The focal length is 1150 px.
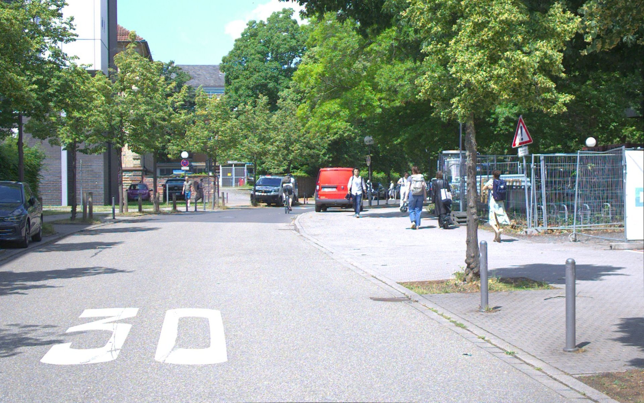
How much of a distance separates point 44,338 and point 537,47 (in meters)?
7.42

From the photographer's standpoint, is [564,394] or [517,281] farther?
[517,281]

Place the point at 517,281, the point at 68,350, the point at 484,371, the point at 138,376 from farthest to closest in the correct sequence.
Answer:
1. the point at 517,281
2. the point at 68,350
3. the point at 484,371
4. the point at 138,376

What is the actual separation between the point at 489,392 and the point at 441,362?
1.36 meters

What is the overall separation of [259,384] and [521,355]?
270cm

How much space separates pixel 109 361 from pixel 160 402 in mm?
1648

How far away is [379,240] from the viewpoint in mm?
27323

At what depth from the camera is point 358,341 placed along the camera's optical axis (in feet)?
35.7

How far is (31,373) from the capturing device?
893 cm

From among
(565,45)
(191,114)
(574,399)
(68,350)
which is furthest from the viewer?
(191,114)

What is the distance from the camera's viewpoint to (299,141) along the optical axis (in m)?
78.1

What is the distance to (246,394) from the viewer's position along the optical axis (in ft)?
26.4

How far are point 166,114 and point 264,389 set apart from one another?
3907cm

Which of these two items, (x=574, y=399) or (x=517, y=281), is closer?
(x=574, y=399)

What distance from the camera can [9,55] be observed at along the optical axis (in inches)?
924

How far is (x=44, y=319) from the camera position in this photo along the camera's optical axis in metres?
12.5

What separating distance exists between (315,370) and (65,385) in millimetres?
1985

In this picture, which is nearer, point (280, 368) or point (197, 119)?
point (280, 368)

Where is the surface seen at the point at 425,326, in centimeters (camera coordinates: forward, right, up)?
(1214, 112, -135)

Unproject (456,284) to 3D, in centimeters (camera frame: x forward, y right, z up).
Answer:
(1655, 196, -125)

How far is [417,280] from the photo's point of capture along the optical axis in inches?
681

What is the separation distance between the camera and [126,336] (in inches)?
426

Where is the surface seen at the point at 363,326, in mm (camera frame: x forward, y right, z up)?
(11989, 453, -1332)
